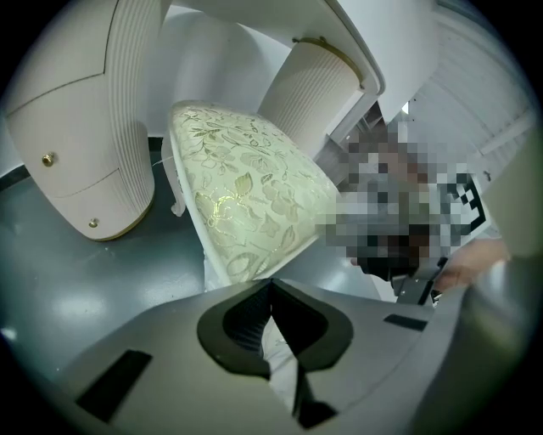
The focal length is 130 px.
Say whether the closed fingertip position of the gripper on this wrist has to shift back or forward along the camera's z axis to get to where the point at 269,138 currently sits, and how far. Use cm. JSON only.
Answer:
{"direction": "forward", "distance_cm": 8.7}

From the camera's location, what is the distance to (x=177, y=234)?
43.4 centimetres

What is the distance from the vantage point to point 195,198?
0.348ft

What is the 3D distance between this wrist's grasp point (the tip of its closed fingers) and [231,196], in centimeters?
8.6

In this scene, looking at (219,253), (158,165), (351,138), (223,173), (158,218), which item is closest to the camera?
(219,253)

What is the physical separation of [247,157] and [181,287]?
0.466 m

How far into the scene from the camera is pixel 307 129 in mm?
409

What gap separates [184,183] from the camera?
0.111 metres

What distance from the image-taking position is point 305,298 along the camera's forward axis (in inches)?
2.76

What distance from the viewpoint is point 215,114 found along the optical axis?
0.538 feet

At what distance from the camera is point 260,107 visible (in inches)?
16.38

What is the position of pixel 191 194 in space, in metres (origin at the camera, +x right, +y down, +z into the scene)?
(-0.074, -0.021, 0.107)

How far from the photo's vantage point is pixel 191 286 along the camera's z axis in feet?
1.211

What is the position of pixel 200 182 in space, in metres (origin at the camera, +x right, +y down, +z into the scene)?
(-0.067, -0.034, 0.112)

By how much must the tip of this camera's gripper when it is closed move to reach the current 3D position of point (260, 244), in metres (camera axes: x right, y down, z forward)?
(-0.018, -0.030, 0.001)

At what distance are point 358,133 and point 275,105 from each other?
4.427 ft

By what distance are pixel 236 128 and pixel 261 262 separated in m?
0.184

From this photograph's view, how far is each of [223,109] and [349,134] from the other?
1503 mm

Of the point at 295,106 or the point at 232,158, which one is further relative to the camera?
the point at 295,106

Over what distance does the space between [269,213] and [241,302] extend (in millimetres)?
81

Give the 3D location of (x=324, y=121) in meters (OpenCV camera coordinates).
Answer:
(0.205, -0.367, 0.402)

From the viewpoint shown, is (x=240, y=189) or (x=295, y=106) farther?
(x=295, y=106)

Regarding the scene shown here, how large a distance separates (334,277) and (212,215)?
0.820 m

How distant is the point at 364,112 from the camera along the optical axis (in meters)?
0.759

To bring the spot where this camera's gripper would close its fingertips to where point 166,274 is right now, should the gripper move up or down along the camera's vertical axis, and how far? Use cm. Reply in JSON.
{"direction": "down", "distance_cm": 14.4}

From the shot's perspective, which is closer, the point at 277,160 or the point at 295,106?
the point at 277,160

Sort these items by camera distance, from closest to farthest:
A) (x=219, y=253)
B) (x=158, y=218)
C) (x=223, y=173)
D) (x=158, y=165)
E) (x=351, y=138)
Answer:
(x=219, y=253) < (x=223, y=173) < (x=158, y=218) < (x=158, y=165) < (x=351, y=138)
